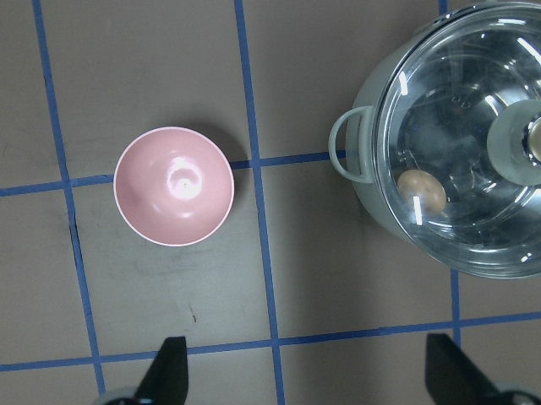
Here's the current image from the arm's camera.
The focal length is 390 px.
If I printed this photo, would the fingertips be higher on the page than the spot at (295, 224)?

no

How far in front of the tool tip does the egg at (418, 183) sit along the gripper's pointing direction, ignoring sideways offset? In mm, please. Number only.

262

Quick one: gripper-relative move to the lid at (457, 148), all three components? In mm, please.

right 199, then up 91, then forward 296

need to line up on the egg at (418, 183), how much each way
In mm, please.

right 142, then up 52

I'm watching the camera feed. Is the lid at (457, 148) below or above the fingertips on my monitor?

above

